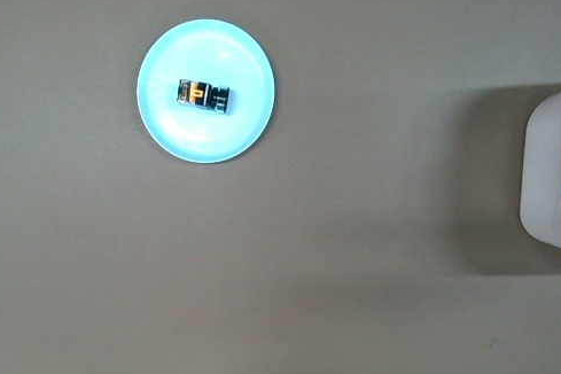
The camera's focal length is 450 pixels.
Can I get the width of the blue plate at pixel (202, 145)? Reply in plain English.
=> I'd estimate 18.5 centimeters.
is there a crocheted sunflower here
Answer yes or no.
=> no
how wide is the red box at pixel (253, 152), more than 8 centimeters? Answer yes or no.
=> This image doesn't seem to have a red box in it.
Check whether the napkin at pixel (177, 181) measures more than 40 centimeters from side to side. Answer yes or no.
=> I don't see any napkin in this image.
